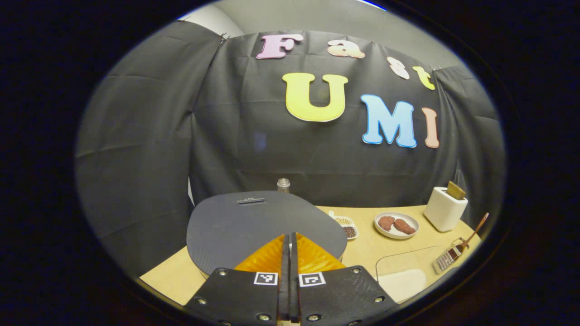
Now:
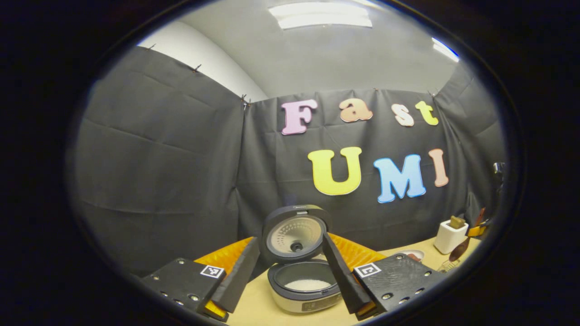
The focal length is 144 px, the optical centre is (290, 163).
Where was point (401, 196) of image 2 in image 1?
[390, 141]
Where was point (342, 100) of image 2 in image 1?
[332, 39]
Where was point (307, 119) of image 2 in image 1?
[288, 48]
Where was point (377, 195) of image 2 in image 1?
[361, 133]
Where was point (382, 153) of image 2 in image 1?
[371, 91]
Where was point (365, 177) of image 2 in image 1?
[350, 109]
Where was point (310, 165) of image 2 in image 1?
[284, 86]
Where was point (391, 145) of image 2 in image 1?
[382, 87]
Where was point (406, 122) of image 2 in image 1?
[401, 74]
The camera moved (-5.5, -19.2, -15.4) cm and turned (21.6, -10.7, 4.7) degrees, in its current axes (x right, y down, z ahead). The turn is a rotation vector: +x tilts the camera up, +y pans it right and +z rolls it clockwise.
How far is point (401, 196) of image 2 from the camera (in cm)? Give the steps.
In image 1: (390, 141)
Lens distortion: too large to triangulate
Depth: about 71.9 cm
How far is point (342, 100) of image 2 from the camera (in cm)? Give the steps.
In image 1: (332, 39)
Lens distortion: too large to triangulate
Depth: about 104.2 cm
